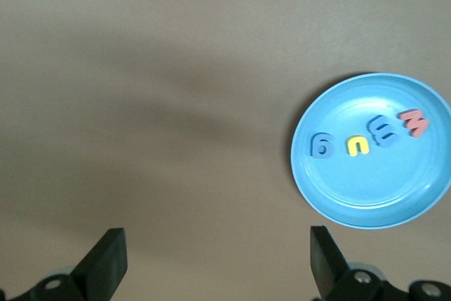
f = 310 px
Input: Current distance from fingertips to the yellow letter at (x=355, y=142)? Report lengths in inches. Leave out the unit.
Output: 10.5
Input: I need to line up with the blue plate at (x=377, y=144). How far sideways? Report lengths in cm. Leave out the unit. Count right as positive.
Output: 18.2
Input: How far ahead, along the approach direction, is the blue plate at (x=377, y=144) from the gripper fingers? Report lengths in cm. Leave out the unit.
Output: 22.0
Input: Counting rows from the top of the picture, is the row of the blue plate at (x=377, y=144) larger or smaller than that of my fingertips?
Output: smaller
